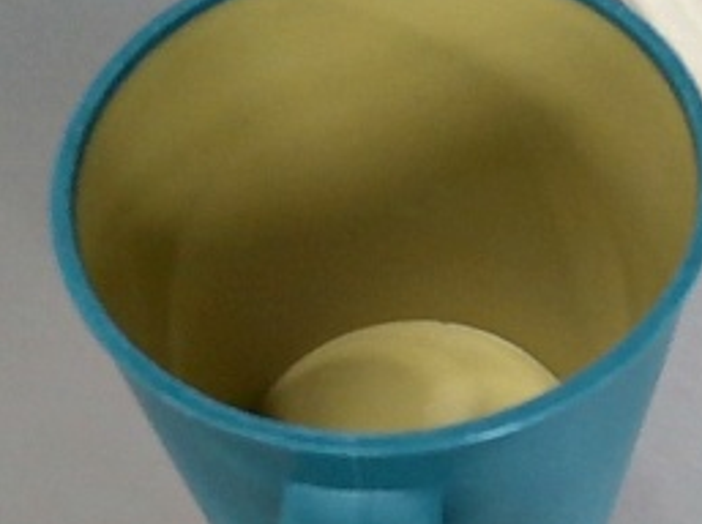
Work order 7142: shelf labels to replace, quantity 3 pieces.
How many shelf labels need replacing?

3 pieces

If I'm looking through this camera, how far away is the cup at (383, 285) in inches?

It's roughly 7.8 in from the lens.

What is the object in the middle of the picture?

It is a blue cup with a yellowish inside.

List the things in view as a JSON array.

["blue cup with yellowish inside", "grey surface", "whitish object at the top right corner"]

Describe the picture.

A close view from above looks into an empty-looking blue cup with a yellowish inside, set against a grey surface.

